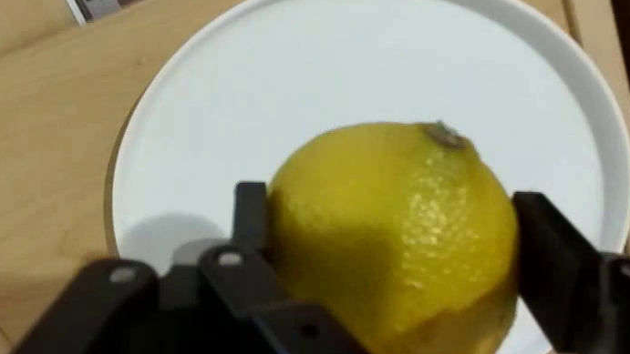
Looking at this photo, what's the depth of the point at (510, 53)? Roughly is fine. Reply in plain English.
The camera is separated from the point at (510, 53) by 32 cm.

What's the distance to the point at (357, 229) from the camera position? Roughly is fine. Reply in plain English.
The distance from the camera to the point at (357, 229) is 14 cm.

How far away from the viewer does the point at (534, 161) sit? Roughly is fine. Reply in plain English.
From the viewpoint of this photo, the point at (534, 161) is 35 cm away.

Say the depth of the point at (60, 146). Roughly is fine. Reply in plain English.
The point at (60, 146) lies at roughly 36 cm from the camera.

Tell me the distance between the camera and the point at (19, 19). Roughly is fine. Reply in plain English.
The point at (19, 19) sits 36 cm from the camera.

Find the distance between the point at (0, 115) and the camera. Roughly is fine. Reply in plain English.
From where the picture was taken, the point at (0, 115) is about 35 cm away.

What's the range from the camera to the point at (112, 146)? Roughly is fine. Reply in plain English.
Seen from the camera, the point at (112, 146) lies at a depth of 36 cm.

